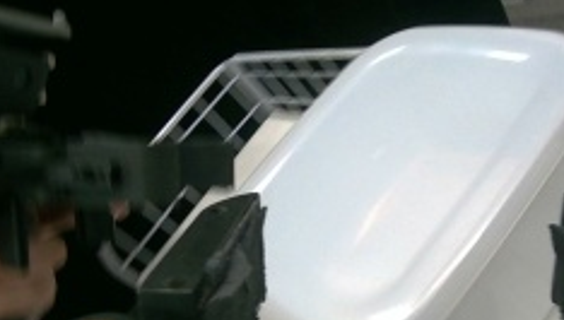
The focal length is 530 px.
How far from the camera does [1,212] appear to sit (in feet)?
0.692

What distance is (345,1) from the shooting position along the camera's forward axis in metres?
1.238

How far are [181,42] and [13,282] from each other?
0.940 m

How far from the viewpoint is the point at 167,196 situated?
0.687ft

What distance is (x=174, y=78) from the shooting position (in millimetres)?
1143

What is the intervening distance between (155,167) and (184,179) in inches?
0.54

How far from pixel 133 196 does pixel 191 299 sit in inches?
5.64

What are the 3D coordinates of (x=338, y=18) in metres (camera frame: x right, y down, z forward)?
(0.137, -0.330, 1.245)

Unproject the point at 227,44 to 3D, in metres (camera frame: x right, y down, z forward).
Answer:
(-0.108, -0.244, 1.170)

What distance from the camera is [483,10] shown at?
1.356 metres

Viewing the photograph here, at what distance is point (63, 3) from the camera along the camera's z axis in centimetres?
103.7

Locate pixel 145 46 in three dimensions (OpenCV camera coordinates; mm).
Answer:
(-260, -220, 1105)

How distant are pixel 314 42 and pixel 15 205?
1087mm

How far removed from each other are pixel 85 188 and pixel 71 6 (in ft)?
3.045

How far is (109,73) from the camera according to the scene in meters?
1.091

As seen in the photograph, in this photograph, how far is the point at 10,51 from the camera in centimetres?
24.7

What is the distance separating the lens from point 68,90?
1.072 metres
